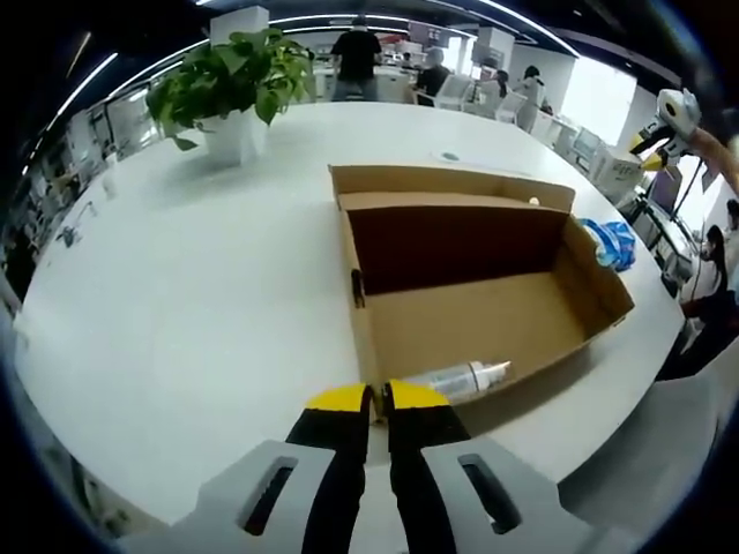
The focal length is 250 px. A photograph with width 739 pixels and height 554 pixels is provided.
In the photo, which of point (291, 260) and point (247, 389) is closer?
point (247, 389)

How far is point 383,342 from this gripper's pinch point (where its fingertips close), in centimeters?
9.0

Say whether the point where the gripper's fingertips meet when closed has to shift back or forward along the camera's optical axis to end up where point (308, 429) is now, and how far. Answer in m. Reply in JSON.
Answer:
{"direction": "back", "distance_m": 0.056}

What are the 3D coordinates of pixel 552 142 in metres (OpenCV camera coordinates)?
(3.293, -2.501, 3.218)

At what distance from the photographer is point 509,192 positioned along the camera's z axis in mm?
362

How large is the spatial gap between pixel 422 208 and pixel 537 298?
0.630ft

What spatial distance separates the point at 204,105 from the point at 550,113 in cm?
506.5

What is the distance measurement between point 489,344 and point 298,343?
0.598 ft

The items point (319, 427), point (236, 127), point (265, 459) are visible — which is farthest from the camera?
point (236, 127)

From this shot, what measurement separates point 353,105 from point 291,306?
0.874 metres

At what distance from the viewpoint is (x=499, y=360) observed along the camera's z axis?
0.675 feet

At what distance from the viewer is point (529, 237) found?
25.5cm

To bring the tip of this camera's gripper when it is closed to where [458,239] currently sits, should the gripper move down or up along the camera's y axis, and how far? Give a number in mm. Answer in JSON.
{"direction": "up", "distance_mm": 86}

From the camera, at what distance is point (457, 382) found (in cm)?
16.5

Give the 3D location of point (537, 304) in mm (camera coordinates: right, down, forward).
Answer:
(196, 36, 253)

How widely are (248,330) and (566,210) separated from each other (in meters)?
0.410

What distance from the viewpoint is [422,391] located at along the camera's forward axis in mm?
94

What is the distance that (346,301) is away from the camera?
23.9 cm

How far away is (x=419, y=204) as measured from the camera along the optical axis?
201mm

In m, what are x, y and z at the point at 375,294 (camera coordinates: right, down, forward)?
(-0.002, 0.020, 0.244)

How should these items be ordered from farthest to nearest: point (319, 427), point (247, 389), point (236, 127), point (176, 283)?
point (236, 127)
point (176, 283)
point (247, 389)
point (319, 427)

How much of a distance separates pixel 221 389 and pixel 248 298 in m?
0.100

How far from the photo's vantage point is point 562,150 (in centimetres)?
310.6

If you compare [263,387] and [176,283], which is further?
[176,283]

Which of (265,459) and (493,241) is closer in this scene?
(265,459)

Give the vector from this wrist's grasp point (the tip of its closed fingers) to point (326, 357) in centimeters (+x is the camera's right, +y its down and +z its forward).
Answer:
(-4.3, 2.2, 7.8)

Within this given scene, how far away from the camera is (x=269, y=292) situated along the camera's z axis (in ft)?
0.779
